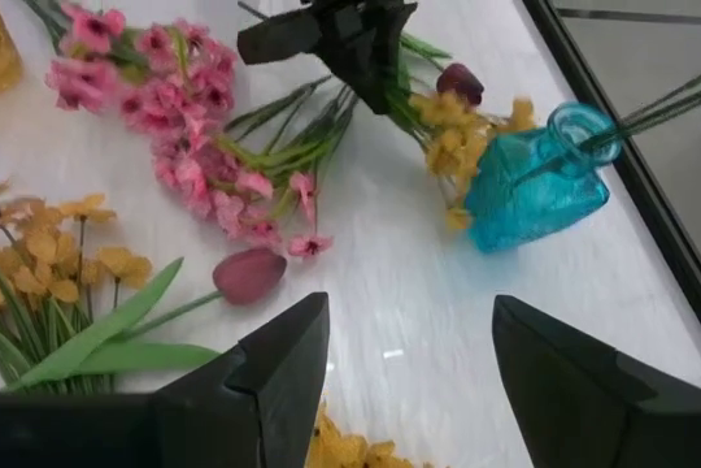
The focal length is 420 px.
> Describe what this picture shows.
A wrist camera view of a white tabletop scattered with pink, yellow and dark red flowers and a blue glass bottle, with dark gripper fingers at the bottom and another dark gripper-like device at the top.
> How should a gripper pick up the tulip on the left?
Grip it gently by its stem so the petals aren't crushed.
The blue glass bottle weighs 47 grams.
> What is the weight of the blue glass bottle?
47 grams
> From the wrist camera view, how far is the blossoms seen at (457, 130) from the fingertips, in cm? Roughly is fine.
23
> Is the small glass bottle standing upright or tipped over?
It is tipped over on its side.
